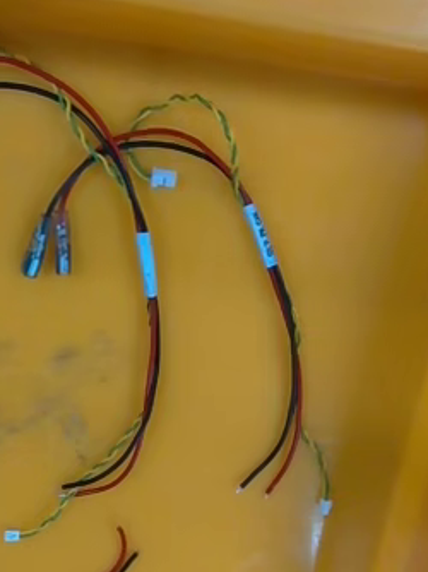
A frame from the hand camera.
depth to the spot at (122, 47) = 21.4 centimetres
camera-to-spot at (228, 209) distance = 23.5 centimetres
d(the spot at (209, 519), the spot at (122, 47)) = 18.1 centimetres
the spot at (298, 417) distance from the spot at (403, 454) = 4.7 centimetres
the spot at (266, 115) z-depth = 22.8 centimetres
